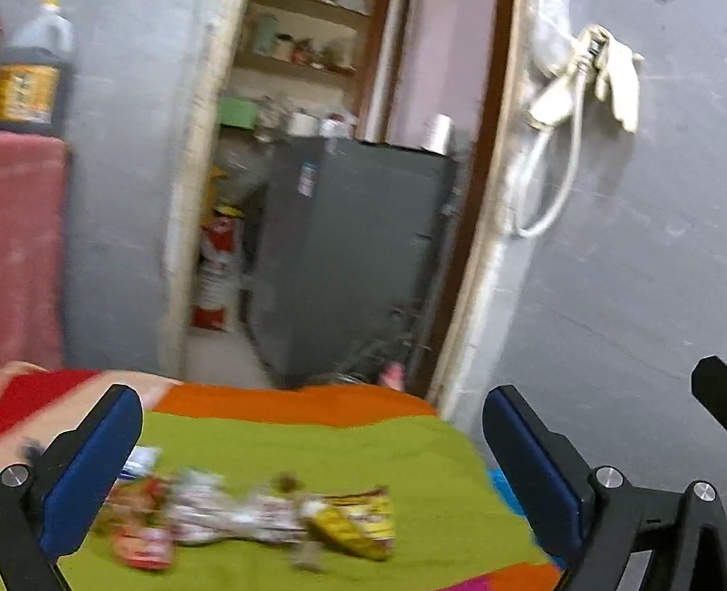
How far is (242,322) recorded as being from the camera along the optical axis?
5.636 feet

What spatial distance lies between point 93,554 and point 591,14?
51.64 inches

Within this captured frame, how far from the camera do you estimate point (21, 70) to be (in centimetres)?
38.6

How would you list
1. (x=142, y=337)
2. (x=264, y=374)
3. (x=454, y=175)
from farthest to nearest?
(x=264, y=374) → (x=454, y=175) → (x=142, y=337)

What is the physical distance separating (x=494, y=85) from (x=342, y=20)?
134.3 cm

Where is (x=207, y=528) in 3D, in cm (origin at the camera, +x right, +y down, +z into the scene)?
(-9.8, 15.8, 22.4)

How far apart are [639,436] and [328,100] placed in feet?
6.549

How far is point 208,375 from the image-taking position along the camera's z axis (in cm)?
132.4

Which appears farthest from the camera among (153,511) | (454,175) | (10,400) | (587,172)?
(454,175)

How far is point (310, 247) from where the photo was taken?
3.848 feet

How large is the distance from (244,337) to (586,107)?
4.895 feet

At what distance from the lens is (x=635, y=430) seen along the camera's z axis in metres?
0.671

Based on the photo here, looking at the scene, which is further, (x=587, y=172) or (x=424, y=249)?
(x=424, y=249)

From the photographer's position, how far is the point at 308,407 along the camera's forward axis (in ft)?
1.396

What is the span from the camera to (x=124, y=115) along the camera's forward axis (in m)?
0.559

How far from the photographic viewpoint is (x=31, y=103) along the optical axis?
416mm

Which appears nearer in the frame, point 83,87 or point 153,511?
point 153,511

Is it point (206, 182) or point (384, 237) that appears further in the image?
point (384, 237)

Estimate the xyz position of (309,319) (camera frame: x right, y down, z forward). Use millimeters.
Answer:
(-166, 74, 1247)

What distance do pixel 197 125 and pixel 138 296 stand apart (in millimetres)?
336

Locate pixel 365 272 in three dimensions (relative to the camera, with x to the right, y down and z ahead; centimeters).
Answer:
(0.5, -7.0, 127.5)

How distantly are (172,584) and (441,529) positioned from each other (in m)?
0.197

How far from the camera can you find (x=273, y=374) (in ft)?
4.487
